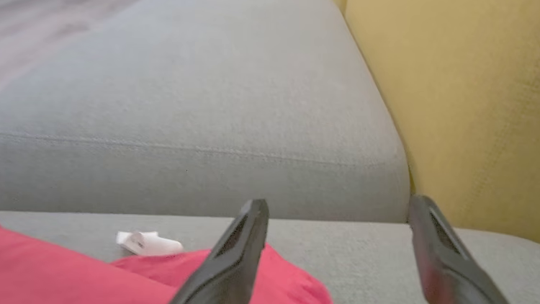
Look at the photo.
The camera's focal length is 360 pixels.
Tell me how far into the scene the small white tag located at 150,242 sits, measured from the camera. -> Approximately 9.9 in.
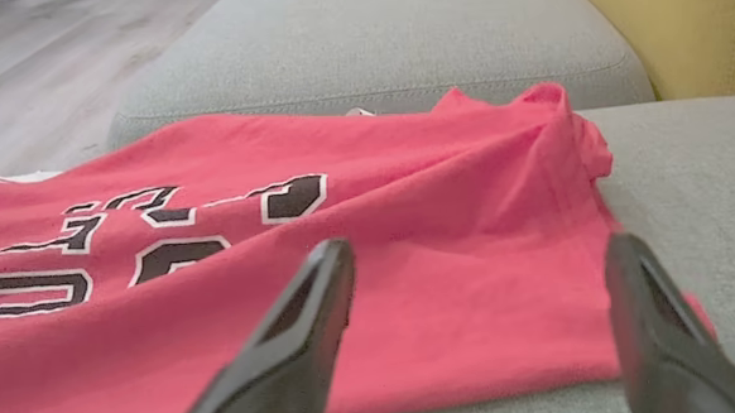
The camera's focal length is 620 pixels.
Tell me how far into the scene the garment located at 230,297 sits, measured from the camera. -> Approximately 9.7 in.
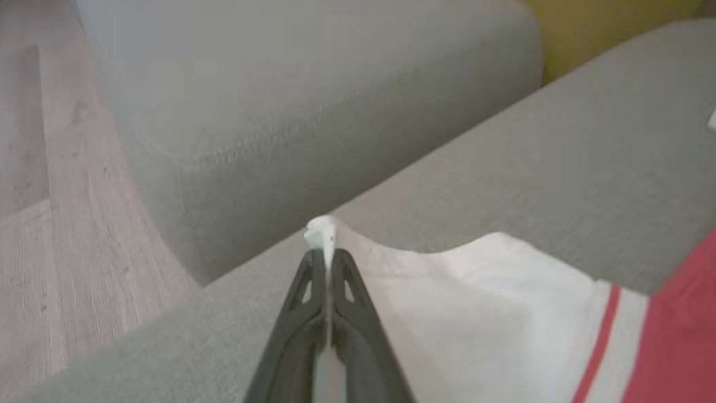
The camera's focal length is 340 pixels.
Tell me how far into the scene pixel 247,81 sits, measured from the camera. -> Approximately 13.7 in.
